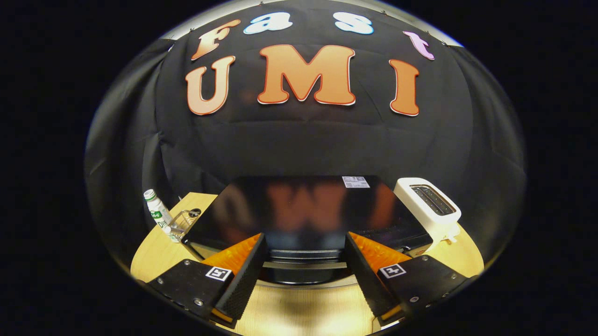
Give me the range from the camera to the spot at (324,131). I'd estimate 20.1 inches.
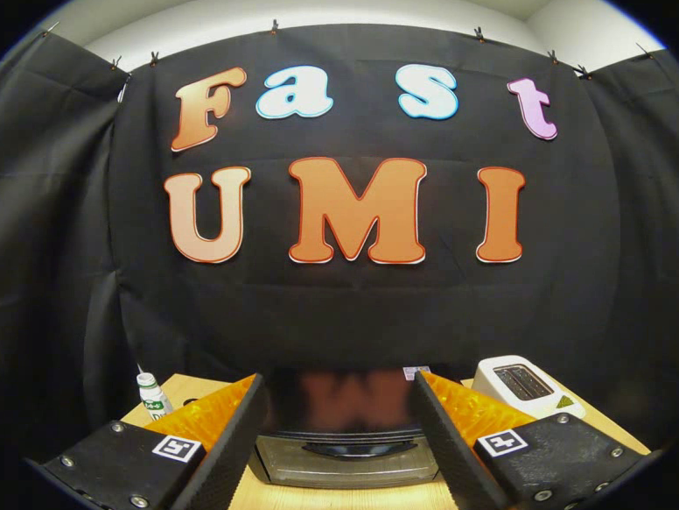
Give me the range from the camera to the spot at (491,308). I'd estimate 27.9 inches.
